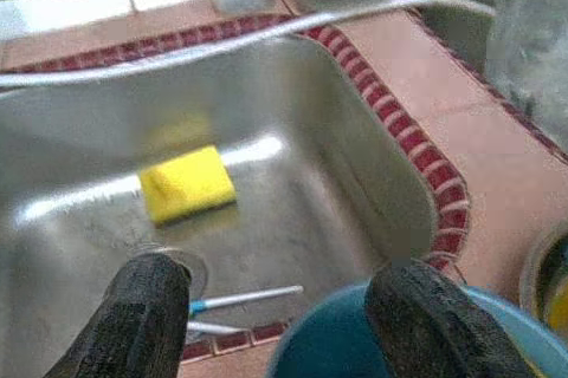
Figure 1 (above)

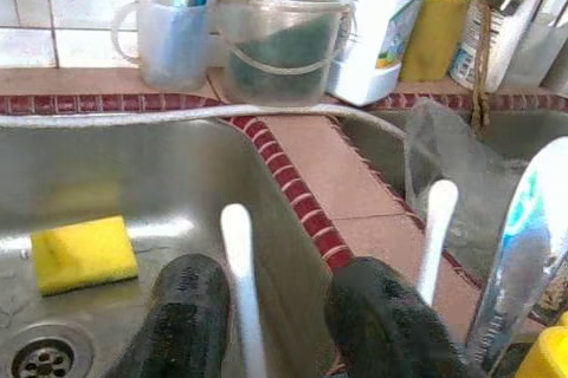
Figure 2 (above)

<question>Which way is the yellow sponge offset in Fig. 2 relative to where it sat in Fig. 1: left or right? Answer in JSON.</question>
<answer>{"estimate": "left"}</answer>
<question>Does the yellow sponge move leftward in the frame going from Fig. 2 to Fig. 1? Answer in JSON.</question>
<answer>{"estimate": "no"}</answer>
